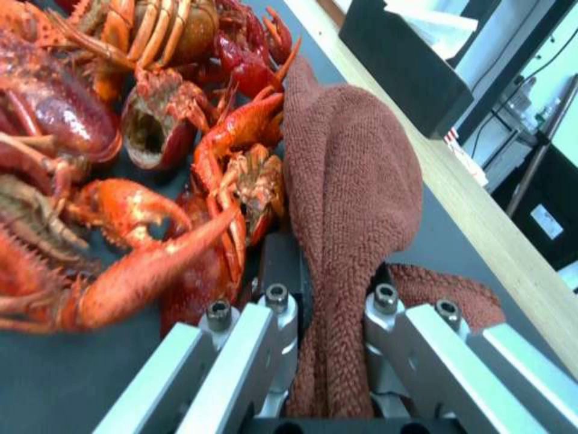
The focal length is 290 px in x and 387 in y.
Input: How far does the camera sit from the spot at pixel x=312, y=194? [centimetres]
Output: ~11.3 centimetres
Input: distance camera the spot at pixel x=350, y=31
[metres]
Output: ~0.536 metres
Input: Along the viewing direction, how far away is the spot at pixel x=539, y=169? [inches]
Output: ~78.2 inches
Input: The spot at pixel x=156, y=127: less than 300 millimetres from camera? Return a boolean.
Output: True
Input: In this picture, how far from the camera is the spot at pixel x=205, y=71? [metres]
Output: ~0.181 metres
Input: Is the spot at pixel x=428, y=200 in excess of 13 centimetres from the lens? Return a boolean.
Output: True
